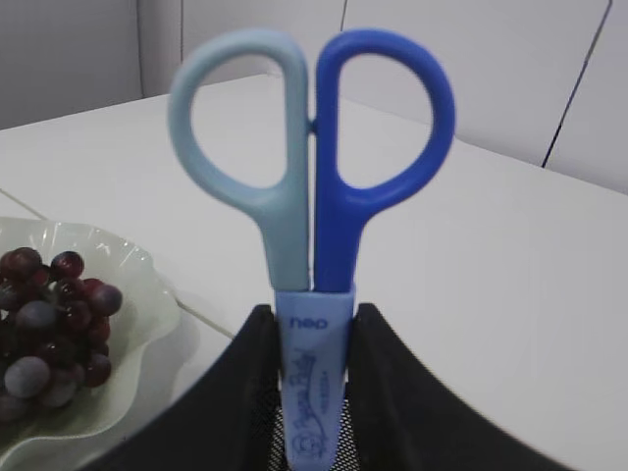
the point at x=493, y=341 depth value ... 393 millimeters
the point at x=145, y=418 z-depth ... 294 millimeters
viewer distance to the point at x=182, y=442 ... 65 millimeters
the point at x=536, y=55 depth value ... 717 millimeters
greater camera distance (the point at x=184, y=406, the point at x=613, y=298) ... the point at x=613, y=298
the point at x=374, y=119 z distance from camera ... 845 millimeters
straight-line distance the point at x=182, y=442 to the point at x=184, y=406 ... 10 millimeters
